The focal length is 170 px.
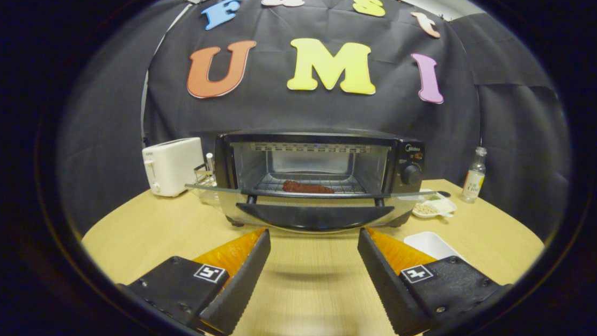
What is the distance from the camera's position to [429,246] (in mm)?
194

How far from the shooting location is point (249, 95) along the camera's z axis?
0.575 meters

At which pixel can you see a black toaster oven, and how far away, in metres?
(319, 174), 0.470 metres

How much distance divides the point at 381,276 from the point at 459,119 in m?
0.971

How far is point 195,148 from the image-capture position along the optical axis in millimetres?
499

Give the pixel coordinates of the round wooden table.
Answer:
[145, 231]

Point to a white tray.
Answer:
(433, 244)

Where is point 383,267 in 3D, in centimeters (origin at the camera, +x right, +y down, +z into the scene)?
(4.8, 6.8, 7.7)

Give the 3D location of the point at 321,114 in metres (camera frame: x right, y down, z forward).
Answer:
(0.082, -0.220, 0.600)

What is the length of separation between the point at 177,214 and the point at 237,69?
606mm

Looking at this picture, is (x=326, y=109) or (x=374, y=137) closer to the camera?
(x=374, y=137)

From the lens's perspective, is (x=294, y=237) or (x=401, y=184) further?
(x=294, y=237)

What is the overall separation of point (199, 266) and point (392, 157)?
0.914 ft

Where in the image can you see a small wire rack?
(204, 177)

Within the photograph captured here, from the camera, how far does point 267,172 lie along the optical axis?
1.548ft

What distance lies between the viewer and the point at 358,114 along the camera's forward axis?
59.5 cm

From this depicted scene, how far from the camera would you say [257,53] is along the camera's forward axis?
528mm

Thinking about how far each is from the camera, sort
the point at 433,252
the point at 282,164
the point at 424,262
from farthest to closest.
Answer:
the point at 282,164 > the point at 433,252 > the point at 424,262

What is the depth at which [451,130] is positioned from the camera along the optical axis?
0.574 metres

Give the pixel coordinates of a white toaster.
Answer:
(172,165)

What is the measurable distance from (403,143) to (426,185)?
0.418 metres

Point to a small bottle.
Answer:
(475,174)

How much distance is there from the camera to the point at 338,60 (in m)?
0.546
